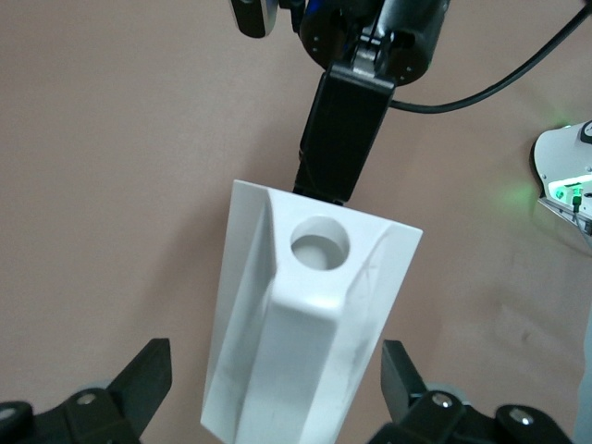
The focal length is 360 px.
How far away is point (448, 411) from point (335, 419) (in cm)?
14.9

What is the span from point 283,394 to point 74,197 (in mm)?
395

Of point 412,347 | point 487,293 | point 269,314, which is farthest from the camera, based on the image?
point 487,293

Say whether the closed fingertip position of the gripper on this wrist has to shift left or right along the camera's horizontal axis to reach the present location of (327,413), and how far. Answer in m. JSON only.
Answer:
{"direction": "right", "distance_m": 0.029}

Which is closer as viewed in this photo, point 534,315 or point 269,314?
point 269,314

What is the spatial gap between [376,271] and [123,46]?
504 mm

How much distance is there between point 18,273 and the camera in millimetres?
425

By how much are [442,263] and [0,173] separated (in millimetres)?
660

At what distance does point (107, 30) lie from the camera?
19.82 inches

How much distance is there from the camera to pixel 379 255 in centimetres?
21.9

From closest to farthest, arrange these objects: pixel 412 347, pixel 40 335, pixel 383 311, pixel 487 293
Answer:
1. pixel 383 311
2. pixel 40 335
3. pixel 412 347
4. pixel 487 293

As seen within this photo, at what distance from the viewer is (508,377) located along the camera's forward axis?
635 mm

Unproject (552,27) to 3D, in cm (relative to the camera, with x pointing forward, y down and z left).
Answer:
(83.7, -46.7, -59.6)

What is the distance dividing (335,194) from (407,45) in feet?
0.365

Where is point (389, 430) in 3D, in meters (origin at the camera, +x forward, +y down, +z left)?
(0.086, 0.049, -0.022)

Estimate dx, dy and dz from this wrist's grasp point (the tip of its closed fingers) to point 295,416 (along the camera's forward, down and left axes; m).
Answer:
(0.055, 0.055, -0.008)

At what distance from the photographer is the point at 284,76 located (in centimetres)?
58.5

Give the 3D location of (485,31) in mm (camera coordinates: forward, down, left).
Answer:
(759, -415, -398)

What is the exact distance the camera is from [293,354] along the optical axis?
20.1 cm

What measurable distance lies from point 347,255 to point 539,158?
712 mm

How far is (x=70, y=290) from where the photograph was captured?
0.440 m

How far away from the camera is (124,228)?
1.544 feet

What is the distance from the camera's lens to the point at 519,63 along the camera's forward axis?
0.778 metres

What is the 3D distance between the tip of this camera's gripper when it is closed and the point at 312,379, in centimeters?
5.4

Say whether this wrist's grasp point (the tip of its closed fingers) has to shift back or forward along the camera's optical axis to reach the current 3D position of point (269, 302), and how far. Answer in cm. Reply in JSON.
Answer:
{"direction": "forward", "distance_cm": 2.4}

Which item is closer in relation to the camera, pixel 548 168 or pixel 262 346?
pixel 262 346

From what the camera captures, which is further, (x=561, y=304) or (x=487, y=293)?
(x=561, y=304)
